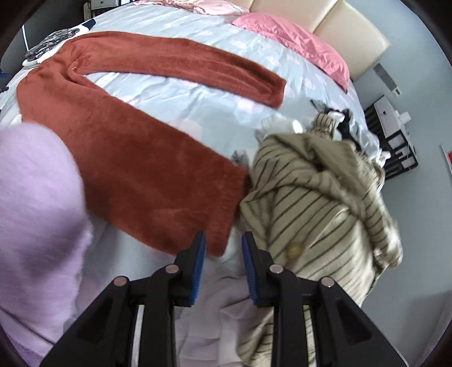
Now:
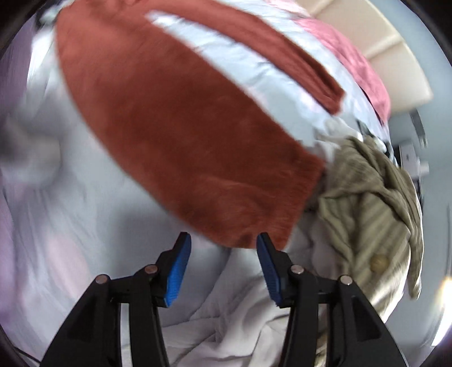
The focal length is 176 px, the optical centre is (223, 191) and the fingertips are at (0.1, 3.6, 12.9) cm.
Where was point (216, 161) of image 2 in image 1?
[163, 196]
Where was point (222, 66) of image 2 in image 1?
[157, 110]
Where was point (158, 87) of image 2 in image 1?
[111, 149]
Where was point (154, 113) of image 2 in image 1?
[113, 172]
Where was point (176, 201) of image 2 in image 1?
[141, 234]
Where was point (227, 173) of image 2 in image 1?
[172, 203]
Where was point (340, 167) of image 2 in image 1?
[257, 170]
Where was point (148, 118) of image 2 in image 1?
[110, 179]
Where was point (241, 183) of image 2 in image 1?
[183, 208]
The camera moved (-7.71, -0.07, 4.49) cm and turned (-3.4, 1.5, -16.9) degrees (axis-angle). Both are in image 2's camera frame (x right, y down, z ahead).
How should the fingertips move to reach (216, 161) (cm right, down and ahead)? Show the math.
Same point in image 1: (163, 196)
Lens distortion: small
With the camera's turn undone = (163, 196) rotated by (3.4, -1.5, 16.9) degrees = (160, 167)
Shift in x = 160 - 216 = -56 px
Pixels from centre = 160 - 223 = -63 px
Depth = (focal length * move right - pixels from centre * move ahead) / shift = (176 * (-7.71) - (-63) * 4.49) / (-56) = (-1356.96 - (-282.87)) / (-56) = -1074.09 / (-56) = 19.2 cm
Right of the camera = (x - centre x) * depth / focal length = (216 - 223) * 19.2 / 176 = -0.8 cm
Down from the camera = (y - centre y) * depth / focal length = (161 - 191) * 19.2 / 176 = -3.3 cm
Offset = (right, down, depth) - fingertips = (-0.8, -3.3, 19.2) - (0.1, 3.6, 12.9) = (-0.9, -6.9, 6.3) cm
Between the fingers? no
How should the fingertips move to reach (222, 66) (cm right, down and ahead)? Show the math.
Same point in image 1: (157, 110)
Lens distortion: too large to triangulate
Depth by eye ~ 22.0 cm
Right of the camera ~ -0.2 cm
Down from the camera ~ -19.4 cm
Offset = (right, down, depth) - fingertips = (-0.2, -19.4, 22.0) - (0.1, 3.6, 12.9) = (-0.3, -23.0, 9.1) cm
Between the fingers? no
